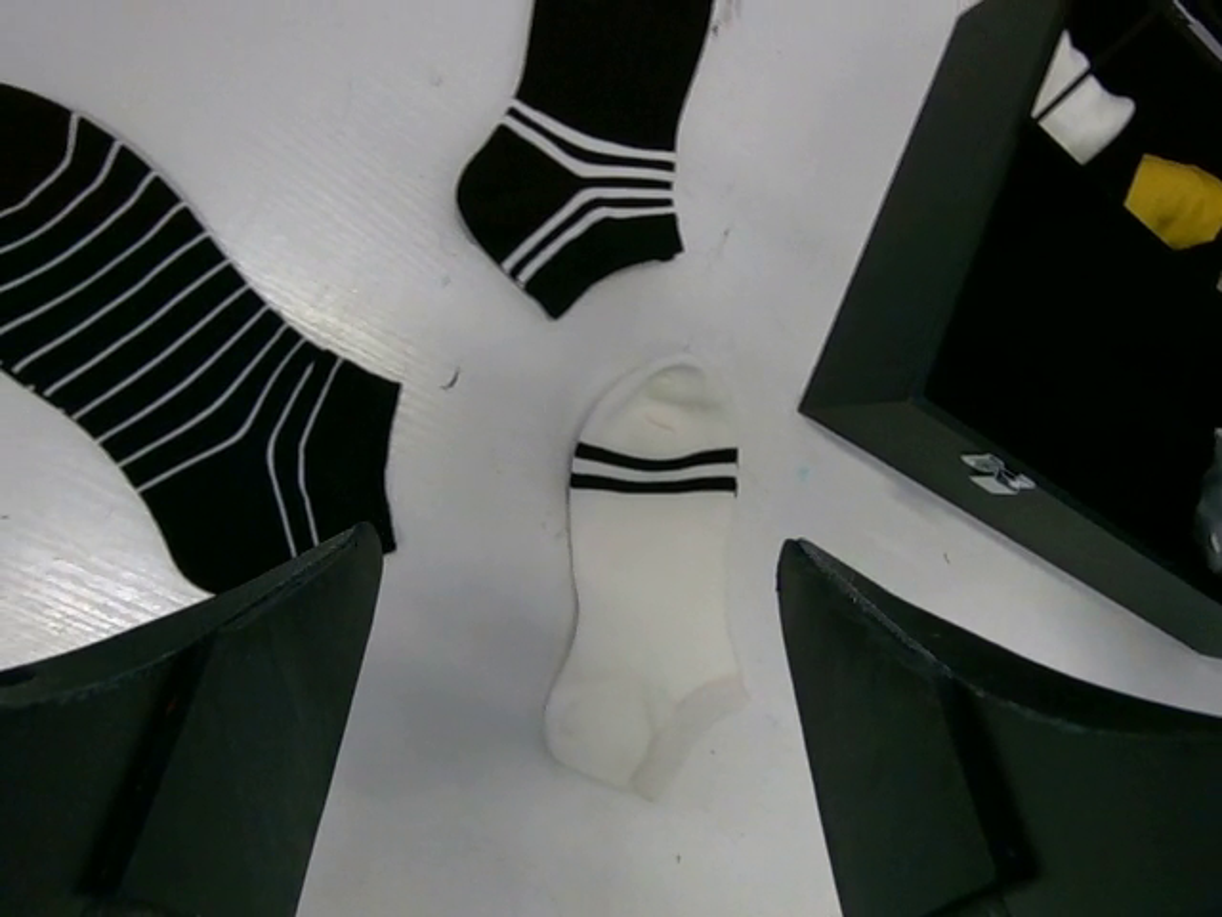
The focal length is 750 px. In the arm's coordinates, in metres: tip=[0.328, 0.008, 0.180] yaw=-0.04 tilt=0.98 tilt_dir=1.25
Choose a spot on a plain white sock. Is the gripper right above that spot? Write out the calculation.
Plain white sock: at (652, 677)
Going straight down, the gripper lands at: (438, 519)
Gap right in the image ≈ 0.096 m
Gap up in the image ≈ -0.070 m
Image right, in the arm's axes = (cos(yaw), sin(yaw)) = (cos(-0.04), sin(-0.04)) = (0.999, -0.040)
Image up, in the arm's axes = (-sin(yaw), cos(yaw)) = (0.040, 0.999)
Move = gap right × image right + gap up × image up = 0.096 × (0.999, -0.040) + (-0.070) × (0.040, 0.999) = (0.093, -0.074) m
Goal = tip + move = (0.328, 0.008) + (0.093, -0.074) = (0.421, -0.066) m
Length of the move = √(0.093² + (-0.074)²) = 0.119 m
Lined up (within 0.02 m)? 0.119 ≥ 0.02, so no
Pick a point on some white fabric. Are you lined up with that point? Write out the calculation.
White fabric: at (1093, 115)
Going straight down, the gripper lands at: (438, 519)
Gap right in the image ≈ 0.312 m
Gap up in the image ≈ 0.206 m
Image right, in the arm's axes = (cos(yaw), sin(yaw)) = (cos(-0.04), sin(-0.04)) = (0.999, -0.040)
Image up, in the arm's axes = (-sin(yaw), cos(yaw)) = (0.040, 0.999)
Move = gap right × image right + gap up × image up = 0.312 × (0.999, -0.040) + 0.206 × (0.040, 0.999) = (0.320, 0.193) m
Goal = tip + move = (0.328, 0.008) + (0.320, 0.193) = (0.648, 0.201) m
Length of the move = √(0.320² + 0.193²) = 0.374 m
Lined up (within 0.02 m)? 0.374 ≥ 0.02, so no
